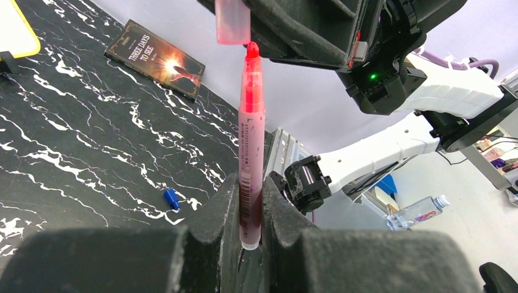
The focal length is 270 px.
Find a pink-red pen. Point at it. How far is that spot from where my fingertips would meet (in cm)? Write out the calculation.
Where the fingertips would meet: at (250, 182), depth: about 14.9 cm
Pink-red pen: at (251, 122), depth: about 10.5 cm
Ahead = object depth - fingertip depth = 10.5 - 14.9 = -4.4 cm
Right of the fingertips: about 0.1 cm
Down from the fingertips: about -2.9 cm
Total distance = sqrt(ahead^2 + right^2 + down^2) = sqrt((-4.4)^2 + 0.1^2 + (-2.9)^2) = 5.3 cm
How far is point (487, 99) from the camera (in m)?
0.350
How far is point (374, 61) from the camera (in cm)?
25.5
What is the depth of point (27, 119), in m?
0.370
